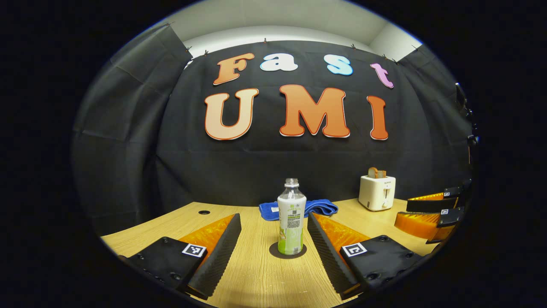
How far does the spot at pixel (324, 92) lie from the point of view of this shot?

0.623 m

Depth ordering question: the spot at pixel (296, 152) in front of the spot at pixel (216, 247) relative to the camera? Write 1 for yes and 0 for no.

0

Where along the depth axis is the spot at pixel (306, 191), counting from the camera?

0.651 m

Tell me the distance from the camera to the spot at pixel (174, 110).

0.659 m

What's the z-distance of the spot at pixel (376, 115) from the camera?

0.613 m

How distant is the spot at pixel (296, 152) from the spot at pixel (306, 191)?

0.229 m

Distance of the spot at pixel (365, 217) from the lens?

0.400 m

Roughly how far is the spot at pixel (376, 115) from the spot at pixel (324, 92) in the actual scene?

0.363 m

